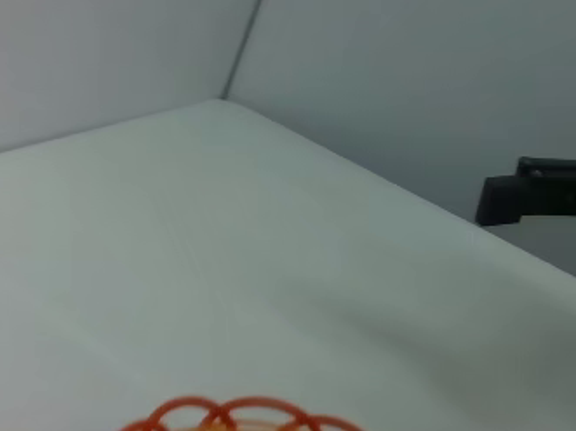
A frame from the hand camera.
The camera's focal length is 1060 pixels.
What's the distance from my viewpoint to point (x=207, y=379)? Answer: About 486 millimetres from the camera.
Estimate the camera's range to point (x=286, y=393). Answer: It's 500 millimetres away.
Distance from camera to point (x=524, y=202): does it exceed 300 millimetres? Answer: yes
